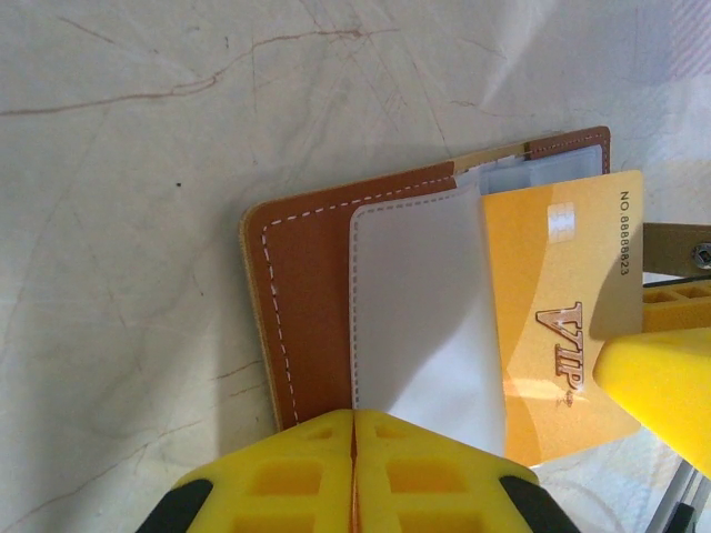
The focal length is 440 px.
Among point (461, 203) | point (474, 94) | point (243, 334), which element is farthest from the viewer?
point (474, 94)

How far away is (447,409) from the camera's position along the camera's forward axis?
0.107 m

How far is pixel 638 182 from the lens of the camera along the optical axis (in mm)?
119

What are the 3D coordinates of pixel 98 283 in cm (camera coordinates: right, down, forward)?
(-3.7, 0.2, 6.4)

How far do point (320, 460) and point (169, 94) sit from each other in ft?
0.206

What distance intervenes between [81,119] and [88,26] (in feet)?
0.042

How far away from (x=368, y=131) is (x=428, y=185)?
0.018 m

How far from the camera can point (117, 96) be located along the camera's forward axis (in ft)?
0.208

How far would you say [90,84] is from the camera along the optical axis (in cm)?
6.1

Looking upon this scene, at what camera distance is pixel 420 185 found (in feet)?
0.312

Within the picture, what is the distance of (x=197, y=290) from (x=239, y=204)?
0.017m

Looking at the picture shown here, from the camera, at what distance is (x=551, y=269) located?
0.118 metres

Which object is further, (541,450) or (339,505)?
(541,450)

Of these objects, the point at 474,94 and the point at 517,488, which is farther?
the point at 474,94

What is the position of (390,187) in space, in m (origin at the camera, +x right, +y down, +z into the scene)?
(0.009, -0.017, 0.090)

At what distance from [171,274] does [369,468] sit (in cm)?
4.4

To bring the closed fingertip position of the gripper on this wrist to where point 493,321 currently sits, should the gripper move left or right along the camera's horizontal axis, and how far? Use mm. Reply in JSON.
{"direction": "right", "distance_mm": 37}

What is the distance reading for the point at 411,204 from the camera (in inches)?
3.67

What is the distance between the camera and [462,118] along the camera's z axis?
11.9 centimetres

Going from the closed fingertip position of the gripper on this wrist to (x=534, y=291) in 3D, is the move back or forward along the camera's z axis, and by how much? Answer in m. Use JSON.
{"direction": "forward", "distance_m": 0.025}

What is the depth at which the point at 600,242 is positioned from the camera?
12.0 centimetres

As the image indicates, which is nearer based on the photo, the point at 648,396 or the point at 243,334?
the point at 243,334

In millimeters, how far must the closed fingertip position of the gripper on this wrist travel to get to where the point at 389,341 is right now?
21

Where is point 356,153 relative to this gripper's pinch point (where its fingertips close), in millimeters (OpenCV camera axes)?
(1, -60, 2)

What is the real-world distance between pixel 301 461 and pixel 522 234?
0.261 ft

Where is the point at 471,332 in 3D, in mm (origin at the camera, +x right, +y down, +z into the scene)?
(30, 16, 107)

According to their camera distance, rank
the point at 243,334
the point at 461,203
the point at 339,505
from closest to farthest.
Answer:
the point at 339,505 < the point at 243,334 < the point at 461,203
